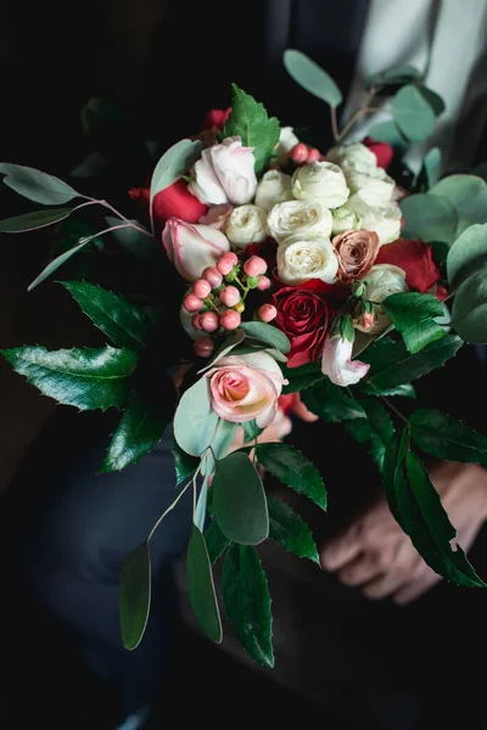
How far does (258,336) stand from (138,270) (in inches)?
8.0

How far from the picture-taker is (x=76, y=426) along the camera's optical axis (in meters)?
0.77

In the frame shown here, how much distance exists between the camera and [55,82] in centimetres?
114

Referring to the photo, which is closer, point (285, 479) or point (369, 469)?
point (285, 479)

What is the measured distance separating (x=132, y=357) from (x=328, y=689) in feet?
1.95

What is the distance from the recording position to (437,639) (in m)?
0.77

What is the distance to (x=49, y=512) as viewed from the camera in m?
0.72

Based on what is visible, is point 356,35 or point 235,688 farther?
point 235,688

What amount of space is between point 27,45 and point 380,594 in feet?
3.70

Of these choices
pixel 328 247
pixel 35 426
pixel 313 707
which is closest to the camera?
pixel 328 247

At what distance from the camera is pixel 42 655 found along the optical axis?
0.96m

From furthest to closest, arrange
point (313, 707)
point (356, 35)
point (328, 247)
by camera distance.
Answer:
point (313, 707) → point (356, 35) → point (328, 247)

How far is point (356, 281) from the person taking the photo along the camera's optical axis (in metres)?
0.46

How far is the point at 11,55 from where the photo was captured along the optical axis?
1.17 meters

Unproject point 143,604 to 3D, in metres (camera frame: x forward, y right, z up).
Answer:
(0.45, -0.07, -0.17)

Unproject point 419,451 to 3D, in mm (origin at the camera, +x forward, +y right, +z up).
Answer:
(715, 203, -101)

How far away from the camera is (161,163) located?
48 centimetres

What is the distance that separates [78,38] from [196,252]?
90cm

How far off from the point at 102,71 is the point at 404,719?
3.83 ft

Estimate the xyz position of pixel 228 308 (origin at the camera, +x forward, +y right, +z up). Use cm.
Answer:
(47, -1, 4)

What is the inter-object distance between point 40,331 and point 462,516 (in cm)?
75

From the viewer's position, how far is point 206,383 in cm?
44

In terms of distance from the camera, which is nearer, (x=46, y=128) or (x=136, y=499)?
(x=136, y=499)
